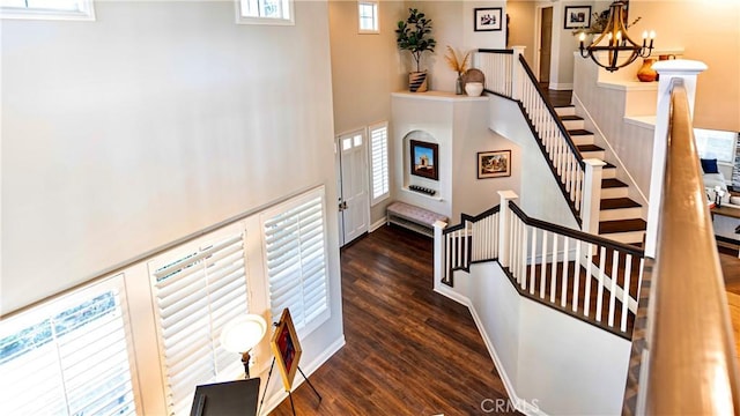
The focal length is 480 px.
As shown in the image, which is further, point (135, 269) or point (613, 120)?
point (613, 120)

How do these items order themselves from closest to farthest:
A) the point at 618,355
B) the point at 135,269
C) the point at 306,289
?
the point at 135,269, the point at 618,355, the point at 306,289

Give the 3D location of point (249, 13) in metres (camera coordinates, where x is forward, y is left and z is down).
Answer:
(3.91, 0.99, -1.60)

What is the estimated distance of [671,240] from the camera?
0.77 metres

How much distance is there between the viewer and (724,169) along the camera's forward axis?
19.9 ft

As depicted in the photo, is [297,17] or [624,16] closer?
[297,17]

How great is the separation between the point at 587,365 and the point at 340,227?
5.34 m

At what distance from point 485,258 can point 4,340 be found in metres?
4.88

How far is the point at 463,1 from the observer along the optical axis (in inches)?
349

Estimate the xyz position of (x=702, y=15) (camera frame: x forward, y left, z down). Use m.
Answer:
(6.27, -4.37, -2.53)

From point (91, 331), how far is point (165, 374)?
73cm

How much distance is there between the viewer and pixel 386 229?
970 centimetres

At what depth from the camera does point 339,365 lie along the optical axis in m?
5.45

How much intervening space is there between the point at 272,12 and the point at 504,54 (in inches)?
182

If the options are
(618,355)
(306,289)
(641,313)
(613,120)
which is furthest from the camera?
(613,120)

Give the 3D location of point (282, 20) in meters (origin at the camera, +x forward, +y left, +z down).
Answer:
(4.22, 0.77, -1.66)

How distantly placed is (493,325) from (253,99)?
370 centimetres

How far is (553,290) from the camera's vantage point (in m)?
4.38

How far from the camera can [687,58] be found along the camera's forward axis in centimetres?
639

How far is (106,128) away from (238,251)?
4.73ft

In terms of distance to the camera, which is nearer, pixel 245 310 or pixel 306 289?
pixel 245 310

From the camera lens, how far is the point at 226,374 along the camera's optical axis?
4023 mm

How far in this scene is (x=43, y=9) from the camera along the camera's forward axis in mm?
2547
